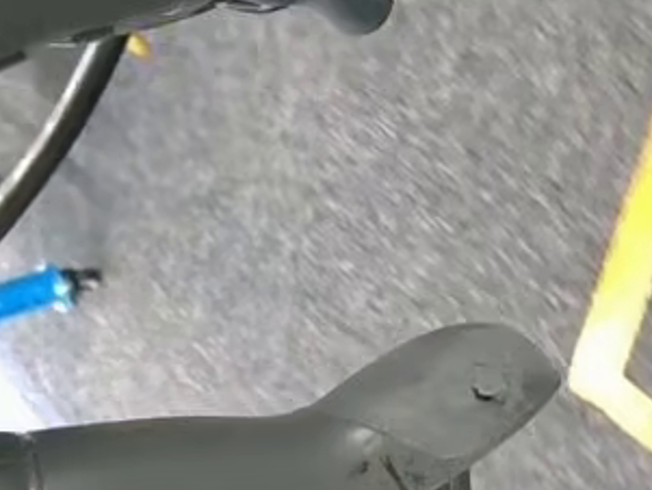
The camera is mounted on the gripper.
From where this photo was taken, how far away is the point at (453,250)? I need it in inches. Around 19.7 in.
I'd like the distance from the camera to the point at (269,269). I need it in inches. Around 25.4 in.
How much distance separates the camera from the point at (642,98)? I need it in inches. Around 15.2 in.
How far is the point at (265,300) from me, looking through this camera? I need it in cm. Around 65.5 cm.
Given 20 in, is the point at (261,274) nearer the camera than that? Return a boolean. False
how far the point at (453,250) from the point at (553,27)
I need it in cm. Around 13.7 cm.
